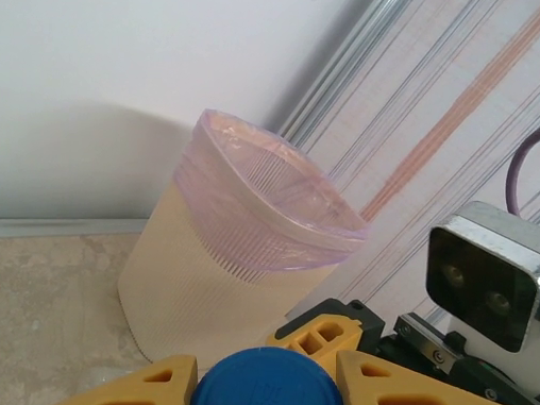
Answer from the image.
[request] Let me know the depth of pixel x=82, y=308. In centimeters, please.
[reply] 56.5 cm
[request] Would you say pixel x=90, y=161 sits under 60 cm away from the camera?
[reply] no
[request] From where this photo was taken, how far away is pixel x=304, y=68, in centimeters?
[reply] 92.5 cm
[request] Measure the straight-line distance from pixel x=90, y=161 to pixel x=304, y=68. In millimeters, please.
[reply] 492 mm
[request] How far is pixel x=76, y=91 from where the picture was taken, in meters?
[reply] 0.616 m
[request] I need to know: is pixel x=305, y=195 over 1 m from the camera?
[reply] no
